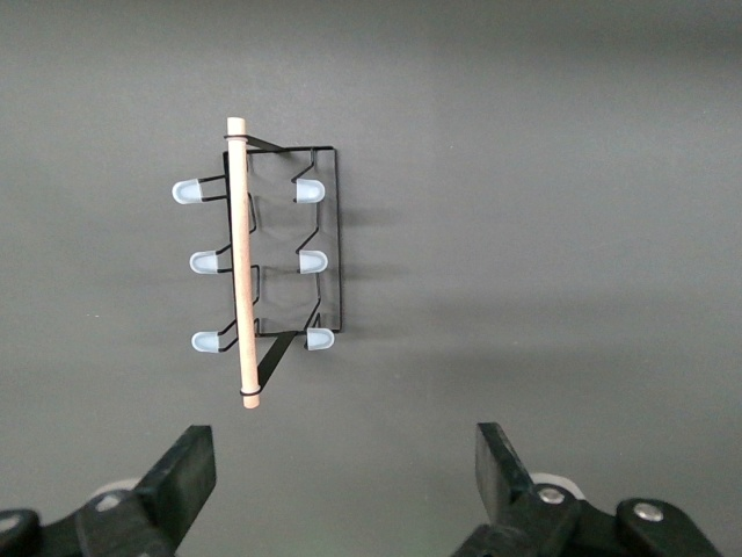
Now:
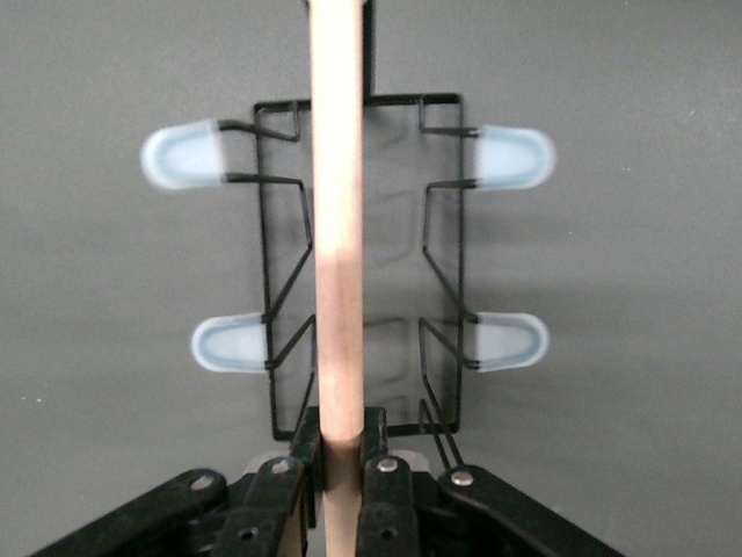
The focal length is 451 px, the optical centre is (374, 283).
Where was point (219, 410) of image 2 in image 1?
[207, 321]
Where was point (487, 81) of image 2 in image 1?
[349, 137]
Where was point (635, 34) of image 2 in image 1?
[429, 111]
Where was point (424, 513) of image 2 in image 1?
on the gripper
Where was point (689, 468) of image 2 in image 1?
[477, 355]
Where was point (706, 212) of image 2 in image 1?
[475, 207]
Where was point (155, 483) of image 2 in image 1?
[171, 364]
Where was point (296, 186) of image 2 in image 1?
[247, 194]
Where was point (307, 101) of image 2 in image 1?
[252, 148]
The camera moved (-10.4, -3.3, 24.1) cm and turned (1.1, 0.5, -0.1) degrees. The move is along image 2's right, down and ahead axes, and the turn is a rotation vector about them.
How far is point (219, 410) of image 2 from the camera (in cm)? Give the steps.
In image 1: (207, 321)
Lens distortion: small
Corrected for the turn = (207, 321) rotated by (-1.1, -0.5, 0.1) degrees = (202, 330)
Parallax in y = 330 - 410 = -80 px
Pixels from centre = 330 - 283 = 47 px
Depth = (focal length * move down - pixels from centre * move ahead) / parallax = (451 * (-3.3) - 47 * 24.1) / (-80) = (-1488.3 - 1132.7) / (-80) = -2621 / (-80) = 32.8 cm
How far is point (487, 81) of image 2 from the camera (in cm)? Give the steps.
In image 1: (349, 137)
Lens distortion: small
Corrected for the turn = (349, 137) rotated by (-1.1, -0.5, 0.1) degrees = (345, 146)
Parallax in x = 345 - 487 = -142 px
Pixels from centre = 345 - 374 = -29 px
Depth = (focal length * move right - pixels from centre * move ahead) / parallax = (451 * (-10.4) - (-29) * 24.1) / (-142) = (-4690.4 - (-698.9)) / (-142) = -3991.5 / (-142) = 28.1 cm
